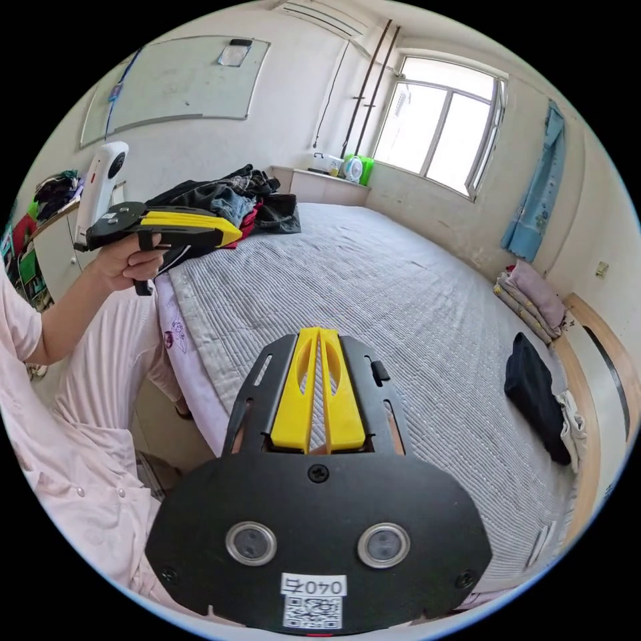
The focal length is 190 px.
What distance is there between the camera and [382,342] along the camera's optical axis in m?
0.45

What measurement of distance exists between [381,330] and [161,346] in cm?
58.7

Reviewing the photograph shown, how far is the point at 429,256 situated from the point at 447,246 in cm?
94.4

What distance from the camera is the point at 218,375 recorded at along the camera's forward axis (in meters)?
0.29

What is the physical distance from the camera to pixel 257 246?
2.128 feet

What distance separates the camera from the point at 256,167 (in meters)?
1.41

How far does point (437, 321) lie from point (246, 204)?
852mm

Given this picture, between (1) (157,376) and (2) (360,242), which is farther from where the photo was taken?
(2) (360,242)

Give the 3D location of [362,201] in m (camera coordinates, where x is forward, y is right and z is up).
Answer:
(2.222, 0.539, 1.757)

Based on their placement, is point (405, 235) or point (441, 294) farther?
point (405, 235)

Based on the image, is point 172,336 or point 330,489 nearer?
point 330,489

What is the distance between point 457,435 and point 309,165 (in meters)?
2.65

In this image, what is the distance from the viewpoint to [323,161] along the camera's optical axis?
1.67 m

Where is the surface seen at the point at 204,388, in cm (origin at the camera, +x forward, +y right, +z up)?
(27.1, -20.1, -10.1)

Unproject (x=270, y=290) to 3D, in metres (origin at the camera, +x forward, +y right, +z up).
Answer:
(0.477, -0.141, 0.100)

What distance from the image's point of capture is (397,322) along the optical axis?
1.739 ft

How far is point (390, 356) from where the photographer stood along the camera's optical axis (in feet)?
1.38

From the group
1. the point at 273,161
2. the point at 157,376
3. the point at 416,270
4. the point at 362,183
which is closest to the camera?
the point at 157,376

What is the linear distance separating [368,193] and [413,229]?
84.2 centimetres

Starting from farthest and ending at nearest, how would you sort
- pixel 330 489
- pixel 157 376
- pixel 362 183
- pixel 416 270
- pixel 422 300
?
pixel 362 183
pixel 416 270
pixel 422 300
pixel 157 376
pixel 330 489

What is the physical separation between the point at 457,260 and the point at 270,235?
188.6 cm

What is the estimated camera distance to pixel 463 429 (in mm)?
314

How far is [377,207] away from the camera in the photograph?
87.18 inches
